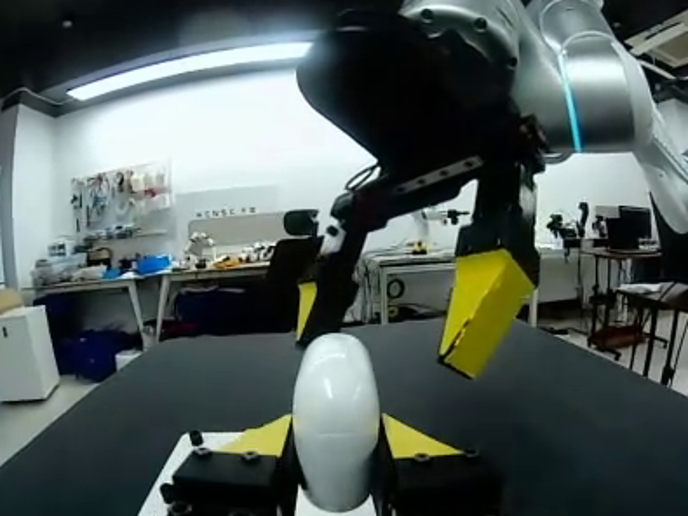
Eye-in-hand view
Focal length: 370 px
1. Which is farther out, the point at [526, 414] or the point at [394, 267]?
The point at [394, 267].
2. How far is the point at [368, 224] from where the picture was taken? I need it in m.
Roughly 0.22 metres.
3. What's the z-distance of the point at [162, 321] from the camera? I need it in m.
Roughly 2.62 metres.
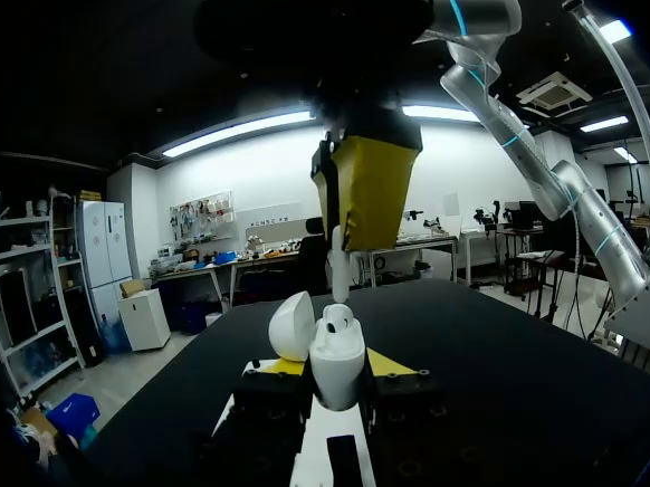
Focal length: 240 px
4. Which is farther out, the point at [451, 196] or the point at [151, 199]?
The point at [151, 199].
5. How far is the point at [480, 161] from where the picture was taken? I need it in m.
Roughly 2.96 metres.
6. What's the z-distance of the point at [388, 372] from the camera? I need it in m.
Roughly 0.08 metres.
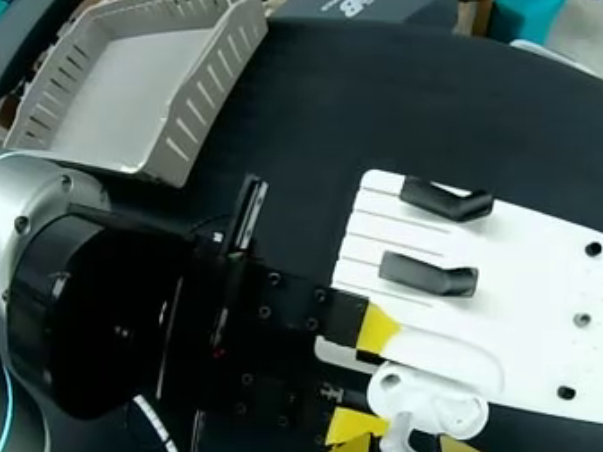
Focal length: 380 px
7. Which is farther out, the point at [514, 284] or the point at [328, 274]?
The point at [328, 274].
8. How far is the point at [594, 265] from where the picture was taken? I need it in m.
Roughly 0.24 metres.
9. What's the z-distance of the point at [235, 52] from the camera? I need it in m.
Roughly 0.37 metres.
